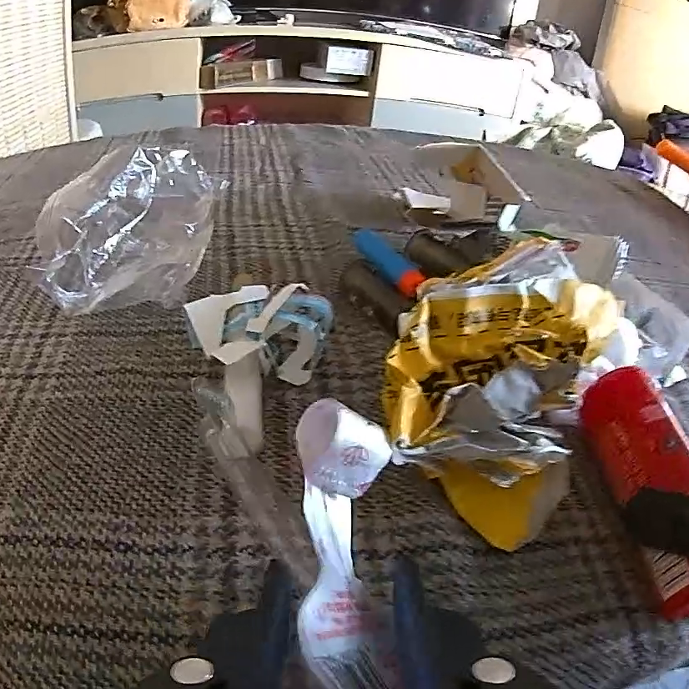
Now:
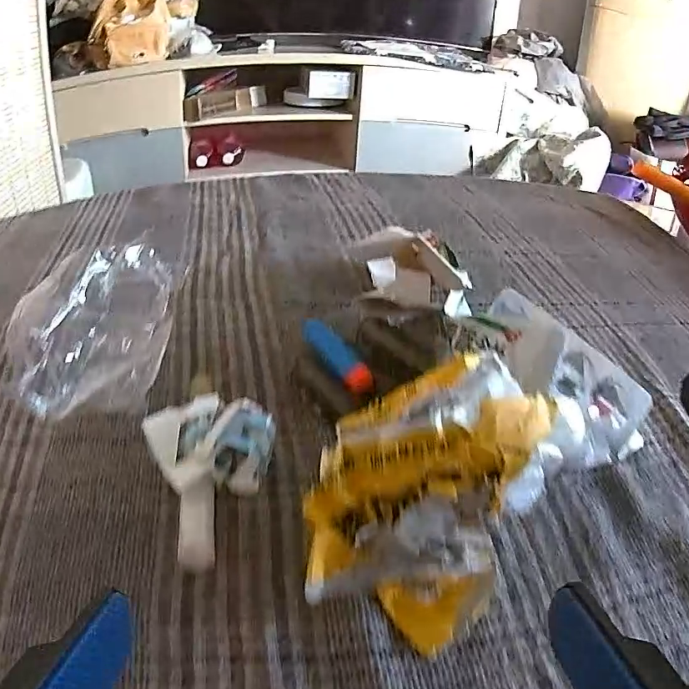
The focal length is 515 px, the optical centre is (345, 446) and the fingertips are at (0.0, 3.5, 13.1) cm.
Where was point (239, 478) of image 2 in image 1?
[289, 368]
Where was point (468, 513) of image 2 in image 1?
[549, 390]
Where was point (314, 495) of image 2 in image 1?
[398, 351]
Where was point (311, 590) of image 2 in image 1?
[400, 449]
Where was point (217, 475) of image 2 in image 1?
[265, 362]
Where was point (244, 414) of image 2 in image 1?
[301, 295]
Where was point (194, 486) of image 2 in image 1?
[242, 370]
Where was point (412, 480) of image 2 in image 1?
[497, 346]
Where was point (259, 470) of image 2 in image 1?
[310, 361]
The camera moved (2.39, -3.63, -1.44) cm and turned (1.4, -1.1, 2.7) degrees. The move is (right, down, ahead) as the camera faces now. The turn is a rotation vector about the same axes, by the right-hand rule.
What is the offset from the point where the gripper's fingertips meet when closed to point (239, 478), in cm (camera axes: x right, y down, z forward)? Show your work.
Match in image 1: (289, 368)
Lens distortion: small
Without the rotation = (289, 368) rotated by (-1.4, 1.1, -2.7) degrees = (296, 383)
Shift in y = 383 - 478 = -95 px
Pixels from centre = 383 - 446 = -63 px
Depth = (focal length · move down - pixels from centre · move ahead) / shift = (515 · (-3.63) - (-63) · (-1.44)) / (-95) = (-1869.45 - 90.72) / (-95) = -1960.17 / (-95) = 20.6 cm
Right of the camera = (x - centre x) · depth / focal length = (239 - 345) · 20.6 / 515 = -4.2 cm
Down from the camera = (y - centre y) · depth / focal length = (478 - 446) · 20.6 / 515 = 1.3 cm
Offset = (right, down, depth) - fingertips = (-4.2, 1.3, 20.6) - (0.0, 3.5, 13.1) = (-4.2, -2.2, 7.5) cm
Would the fingertips close on that exact spot? no
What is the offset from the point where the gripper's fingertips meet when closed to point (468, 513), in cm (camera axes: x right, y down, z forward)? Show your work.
Match in image 1: (549, 390)
Lens distortion: small
Without the rotation = (549, 390) rotated by (-1.4, 1.1, -2.7) degrees = (557, 392)
Shift in y = 392 - 513 = -121 px
Pixels from centre = 392 - 446 = -54 px
Depth = (focal length · move down - pixels from centre · move ahead) / shift = (515 · (-3.63) - (-54) · (-1.44)) / (-121) = (-1869.45 - 77.76) / (-121) = -1947.21 / (-121) = 16.1 cm
Right of the camera = (x - centre x) · depth / focal length = (468 - 345) · 16.1 / 515 = 3.8 cm
Down from the camera = (y - centre y) · depth / focal length = (513 - 446) · 16.1 / 515 = 2.1 cm
Offset = (right, down, depth) - fingertips = (3.8, 2.1, 16.1) - (0.0, 3.5, 13.1) = (3.8, -1.4, 3.0) cm
Would the fingertips close on that exact spot? no
